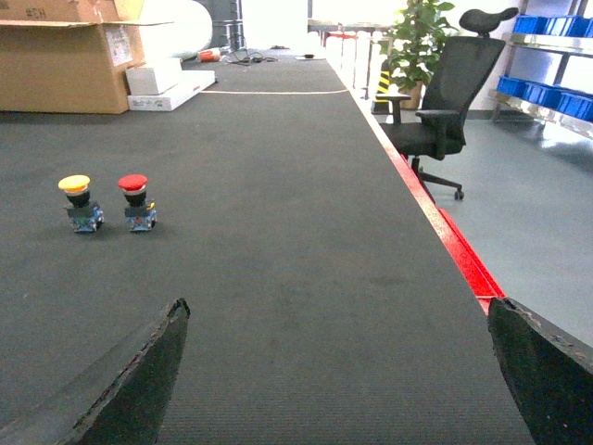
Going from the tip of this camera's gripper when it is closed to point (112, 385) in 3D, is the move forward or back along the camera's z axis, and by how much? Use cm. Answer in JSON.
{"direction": "back", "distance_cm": 3.3}

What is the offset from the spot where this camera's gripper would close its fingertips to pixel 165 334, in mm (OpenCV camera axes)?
(-40, 0, -17)

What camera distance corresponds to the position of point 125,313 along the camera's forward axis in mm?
401

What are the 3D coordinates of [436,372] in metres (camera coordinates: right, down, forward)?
(0.124, 0.131, 0.345)

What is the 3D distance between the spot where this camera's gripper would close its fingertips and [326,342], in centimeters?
28.5

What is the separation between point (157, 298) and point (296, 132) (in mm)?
687

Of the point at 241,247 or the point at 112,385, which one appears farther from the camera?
the point at 241,247

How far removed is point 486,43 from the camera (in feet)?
6.712

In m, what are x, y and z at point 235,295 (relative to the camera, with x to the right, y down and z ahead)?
(-0.077, 0.074, 0.430)

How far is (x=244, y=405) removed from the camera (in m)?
0.316

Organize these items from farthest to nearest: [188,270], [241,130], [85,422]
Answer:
[241,130] → [188,270] → [85,422]

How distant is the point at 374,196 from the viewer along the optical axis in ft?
2.201

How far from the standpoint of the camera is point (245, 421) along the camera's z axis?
30.6cm

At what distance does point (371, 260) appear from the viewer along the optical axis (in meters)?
0.495

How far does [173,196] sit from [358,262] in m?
0.358

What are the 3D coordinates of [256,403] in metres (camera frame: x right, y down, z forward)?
(-0.040, 0.148, 0.318)

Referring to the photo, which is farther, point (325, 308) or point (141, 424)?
point (325, 308)

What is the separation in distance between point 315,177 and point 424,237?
0.273 m

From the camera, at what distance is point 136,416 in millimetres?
75

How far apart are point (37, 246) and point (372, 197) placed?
1.710 ft

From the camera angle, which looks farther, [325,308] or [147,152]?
[147,152]

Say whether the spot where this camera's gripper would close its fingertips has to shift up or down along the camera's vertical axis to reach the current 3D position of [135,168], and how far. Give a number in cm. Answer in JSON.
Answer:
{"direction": "up", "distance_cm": 15.3}

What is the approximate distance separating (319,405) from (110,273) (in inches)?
11.98

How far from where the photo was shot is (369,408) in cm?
31.7

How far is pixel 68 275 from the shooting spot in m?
0.455

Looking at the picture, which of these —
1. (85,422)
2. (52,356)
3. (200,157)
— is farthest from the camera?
(200,157)

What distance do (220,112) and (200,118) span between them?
83 millimetres
